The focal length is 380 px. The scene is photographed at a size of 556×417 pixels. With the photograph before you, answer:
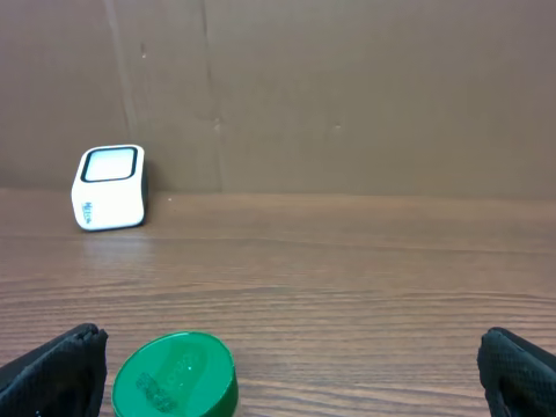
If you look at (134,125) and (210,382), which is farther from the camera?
(134,125)

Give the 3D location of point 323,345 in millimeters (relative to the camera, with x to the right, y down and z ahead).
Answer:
(41, 122, 333)

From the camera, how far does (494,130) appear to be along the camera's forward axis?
1.795 ft

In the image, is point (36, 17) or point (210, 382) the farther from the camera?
point (36, 17)

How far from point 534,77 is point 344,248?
1.203 feet

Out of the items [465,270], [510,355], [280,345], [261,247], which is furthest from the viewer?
[261,247]

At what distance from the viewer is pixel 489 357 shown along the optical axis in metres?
0.09

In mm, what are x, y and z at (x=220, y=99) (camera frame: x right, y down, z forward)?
(-87, -169, 586)

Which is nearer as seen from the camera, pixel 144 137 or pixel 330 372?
pixel 330 372

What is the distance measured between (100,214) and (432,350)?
0.45 meters

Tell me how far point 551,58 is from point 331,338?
488 millimetres

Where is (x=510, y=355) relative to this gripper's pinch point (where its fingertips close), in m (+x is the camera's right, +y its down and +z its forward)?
(0.045, -0.003, -0.016)

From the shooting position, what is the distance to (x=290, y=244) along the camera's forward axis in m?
0.49

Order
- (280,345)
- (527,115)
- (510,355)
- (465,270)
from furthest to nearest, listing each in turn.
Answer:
1. (527,115)
2. (465,270)
3. (280,345)
4. (510,355)

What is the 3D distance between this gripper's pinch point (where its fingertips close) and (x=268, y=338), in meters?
0.26

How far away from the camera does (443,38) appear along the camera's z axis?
50.3cm

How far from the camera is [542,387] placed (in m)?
0.07

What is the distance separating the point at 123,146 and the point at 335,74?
0.34 meters

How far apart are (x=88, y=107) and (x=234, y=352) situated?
19.35 inches

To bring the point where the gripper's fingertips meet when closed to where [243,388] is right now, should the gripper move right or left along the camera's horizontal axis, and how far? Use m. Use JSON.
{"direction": "left", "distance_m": 0.032}

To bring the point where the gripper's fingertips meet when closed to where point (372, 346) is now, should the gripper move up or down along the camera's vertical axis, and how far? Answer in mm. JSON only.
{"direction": "down", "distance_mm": 88}

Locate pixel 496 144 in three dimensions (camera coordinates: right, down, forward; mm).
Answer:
(337, -99, 556)

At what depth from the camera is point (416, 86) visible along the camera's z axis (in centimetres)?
53.6

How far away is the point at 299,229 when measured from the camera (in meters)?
0.52

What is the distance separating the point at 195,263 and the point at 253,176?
224 mm

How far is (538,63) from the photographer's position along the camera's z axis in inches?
19.60

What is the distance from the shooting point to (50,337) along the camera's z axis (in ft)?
1.18
